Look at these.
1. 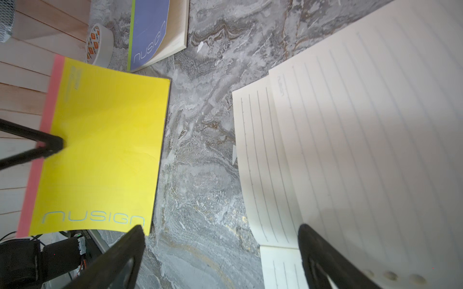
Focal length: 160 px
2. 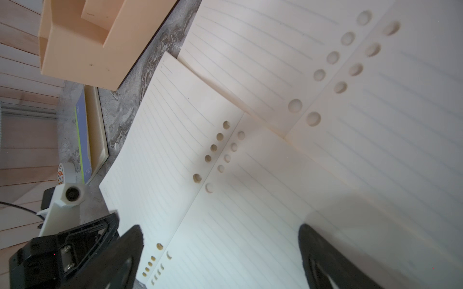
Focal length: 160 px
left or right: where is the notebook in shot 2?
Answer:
Right.
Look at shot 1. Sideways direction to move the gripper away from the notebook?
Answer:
Right.
